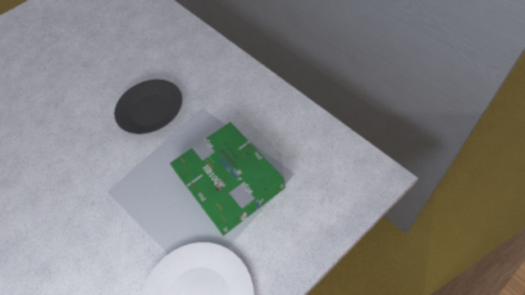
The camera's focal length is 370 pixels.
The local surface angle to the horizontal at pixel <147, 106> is 0 deg.
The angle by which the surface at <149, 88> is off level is 28 deg.
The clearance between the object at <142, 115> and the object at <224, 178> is 5.1 inches.
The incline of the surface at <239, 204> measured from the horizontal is 1 deg.
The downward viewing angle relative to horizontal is 57 deg.
